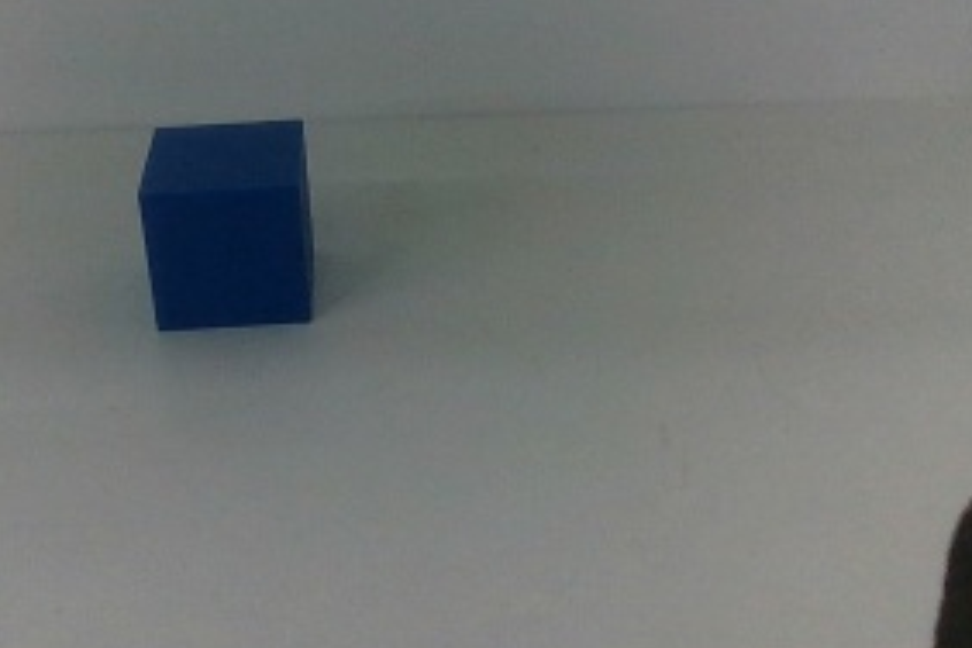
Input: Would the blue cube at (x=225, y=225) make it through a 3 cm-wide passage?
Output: no
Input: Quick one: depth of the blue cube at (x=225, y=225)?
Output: roughly 49.0 cm
